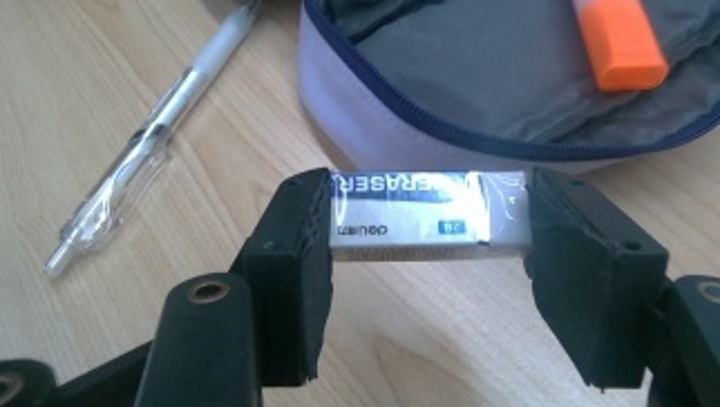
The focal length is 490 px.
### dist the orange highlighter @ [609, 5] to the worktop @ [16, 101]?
257 mm.

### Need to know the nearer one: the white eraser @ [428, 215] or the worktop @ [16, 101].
The white eraser.

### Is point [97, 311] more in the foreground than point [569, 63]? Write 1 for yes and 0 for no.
1

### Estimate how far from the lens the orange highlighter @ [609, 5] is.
187 mm.

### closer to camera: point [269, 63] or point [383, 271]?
Point [383, 271].

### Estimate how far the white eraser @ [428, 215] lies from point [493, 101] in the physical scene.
115 mm.

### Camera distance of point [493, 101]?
188 mm.

